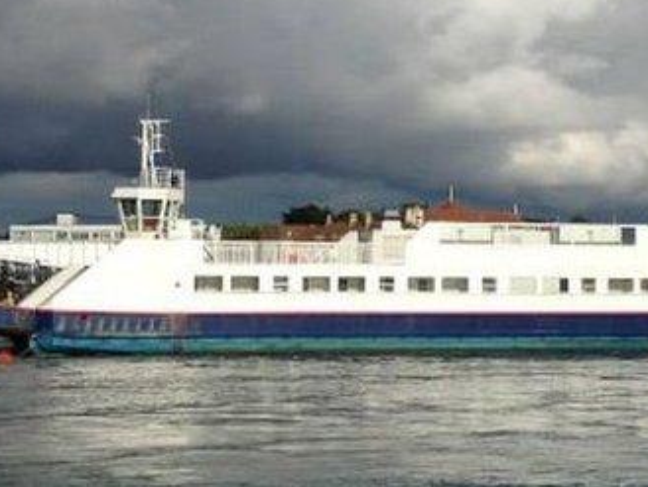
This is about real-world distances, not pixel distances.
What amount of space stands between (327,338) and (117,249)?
964cm

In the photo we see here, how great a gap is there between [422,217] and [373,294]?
999 centimetres

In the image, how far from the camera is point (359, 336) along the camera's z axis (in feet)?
192

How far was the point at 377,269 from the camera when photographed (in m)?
59.7

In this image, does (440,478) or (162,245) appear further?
(162,245)

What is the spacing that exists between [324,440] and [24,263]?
1483 inches

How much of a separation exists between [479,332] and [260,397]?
2242 centimetres

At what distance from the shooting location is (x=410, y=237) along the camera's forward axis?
2399 inches

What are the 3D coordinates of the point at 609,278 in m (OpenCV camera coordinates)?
(12.75, 1.59, 60.27)

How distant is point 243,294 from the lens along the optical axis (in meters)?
58.5

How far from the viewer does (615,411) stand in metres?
33.7

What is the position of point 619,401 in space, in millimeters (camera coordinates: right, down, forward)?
(8013, 4274, 36473)

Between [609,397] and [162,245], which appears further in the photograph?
[162,245]

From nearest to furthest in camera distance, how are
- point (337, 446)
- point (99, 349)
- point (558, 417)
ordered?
point (337, 446)
point (558, 417)
point (99, 349)

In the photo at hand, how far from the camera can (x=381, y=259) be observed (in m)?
60.3

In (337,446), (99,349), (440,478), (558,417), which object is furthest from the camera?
(99,349)

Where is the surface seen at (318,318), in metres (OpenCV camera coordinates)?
(-0.23, 3.23, 58.55)

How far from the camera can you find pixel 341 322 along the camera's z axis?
58.5m

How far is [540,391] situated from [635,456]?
50.0ft

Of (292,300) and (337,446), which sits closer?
(337,446)

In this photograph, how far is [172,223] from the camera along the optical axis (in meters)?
60.2

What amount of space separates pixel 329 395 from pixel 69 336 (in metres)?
21.7

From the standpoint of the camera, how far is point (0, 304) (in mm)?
59709
